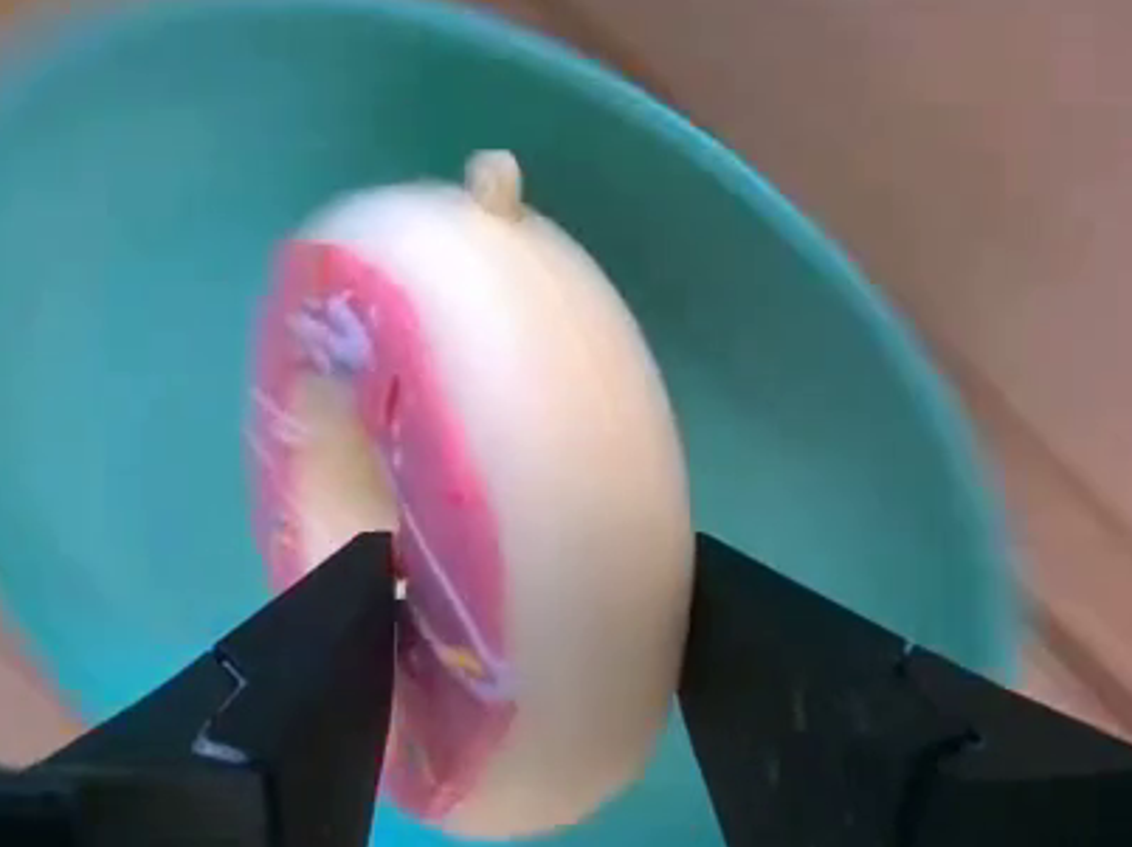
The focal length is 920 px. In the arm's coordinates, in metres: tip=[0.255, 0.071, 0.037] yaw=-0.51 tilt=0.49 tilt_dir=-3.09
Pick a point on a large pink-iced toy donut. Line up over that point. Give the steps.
Large pink-iced toy donut: pixel (471, 499)
Going straight down, the gripper lands at: (550, 582)
Error right in the picture ≈ -0.005 m
Error up in the picture ≈ 0.021 m
Picture right, in the arm's axes = (cos(yaw), sin(yaw)) = (cos(-0.51), sin(-0.51)) = (0.873, -0.488)
Picture up, in the arm's axes = (-sin(yaw), cos(yaw)) = (0.488, 0.873)
Move = error right · picture right + error up · picture up = -0.005 · (0.873, -0.488) + 0.021 · (0.488, 0.873) = (0.006, 0.021) m
Goal = tip + move = (0.255, 0.071) + (0.006, 0.021) = (0.261, 0.092) m
Distance to move = √(0.006² + 0.021²) = 0.022 m
Lined up before the move (within 0.02 m)? 0.022 ≥ 0.02, so no
